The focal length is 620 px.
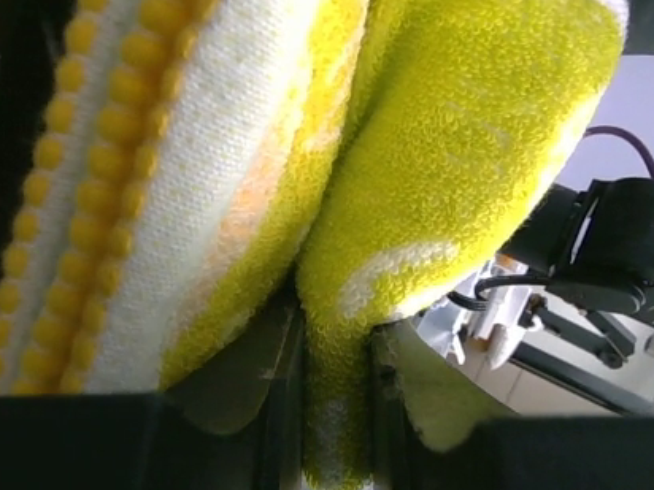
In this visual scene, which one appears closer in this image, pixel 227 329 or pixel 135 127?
pixel 135 127

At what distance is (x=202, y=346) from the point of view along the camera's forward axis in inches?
4.14

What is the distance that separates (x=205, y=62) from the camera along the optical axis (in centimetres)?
8.3

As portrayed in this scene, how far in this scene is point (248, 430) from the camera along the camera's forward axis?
66 mm

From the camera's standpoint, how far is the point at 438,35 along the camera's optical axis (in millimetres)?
103

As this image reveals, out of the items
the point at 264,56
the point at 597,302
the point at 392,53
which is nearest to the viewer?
the point at 264,56

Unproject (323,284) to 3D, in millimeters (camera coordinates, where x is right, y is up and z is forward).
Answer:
(-1, -7, 115)

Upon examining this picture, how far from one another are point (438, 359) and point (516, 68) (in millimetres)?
51

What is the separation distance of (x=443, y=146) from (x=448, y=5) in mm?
24

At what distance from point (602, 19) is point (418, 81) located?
0.04 meters

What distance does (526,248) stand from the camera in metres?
0.43

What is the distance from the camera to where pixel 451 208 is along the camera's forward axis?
0.359ft

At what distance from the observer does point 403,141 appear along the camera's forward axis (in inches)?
4.21

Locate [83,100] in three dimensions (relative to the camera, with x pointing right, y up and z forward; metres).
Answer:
(-0.033, 0.020, 0.085)

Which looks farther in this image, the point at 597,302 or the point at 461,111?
the point at 597,302

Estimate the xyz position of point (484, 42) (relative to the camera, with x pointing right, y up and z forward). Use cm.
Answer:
(2.7, 3.5, 10.3)

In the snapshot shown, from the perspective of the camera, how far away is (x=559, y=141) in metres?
0.11

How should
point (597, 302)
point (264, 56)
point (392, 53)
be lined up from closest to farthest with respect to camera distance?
point (264, 56) → point (392, 53) → point (597, 302)

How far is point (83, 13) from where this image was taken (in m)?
0.08

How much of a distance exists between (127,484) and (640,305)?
1.375 feet

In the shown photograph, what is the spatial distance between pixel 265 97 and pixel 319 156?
0.02 m

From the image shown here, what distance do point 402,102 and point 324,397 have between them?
0.190 feet
